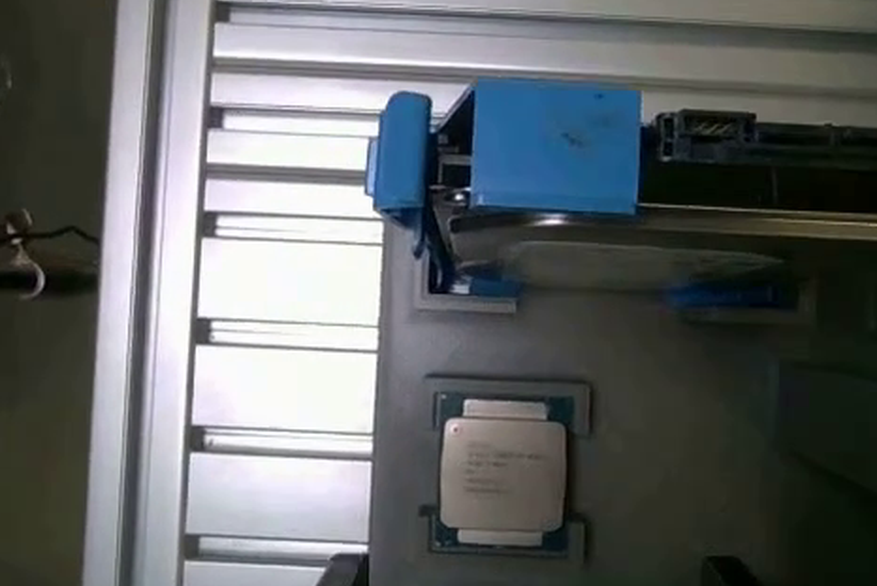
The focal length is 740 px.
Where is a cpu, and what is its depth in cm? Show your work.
Position in the image: (505, 466)
Edge pixels: (503, 402), (503, 545)
Apparent span = 545 - 402 = 143 px
Real span ≈ 4.7 cm
Depth = focal length · real span / apparent span = 740 · 4.7 / 143 = 24.3 cm
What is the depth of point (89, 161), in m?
1.02
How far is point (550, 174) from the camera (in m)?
0.11
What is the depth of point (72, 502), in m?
1.03
